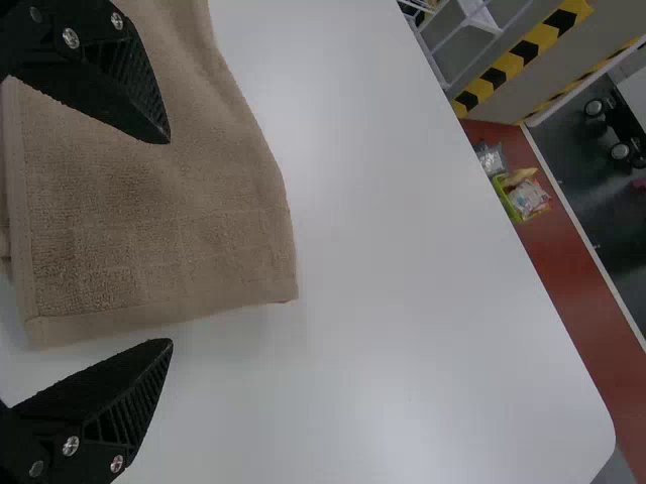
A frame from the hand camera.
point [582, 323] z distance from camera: 7.3 feet
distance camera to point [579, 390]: 1.5 feet
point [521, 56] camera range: 6.7 feet
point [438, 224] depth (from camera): 1.5 feet
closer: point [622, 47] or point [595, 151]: Point [622, 47]
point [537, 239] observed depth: 7.6 feet
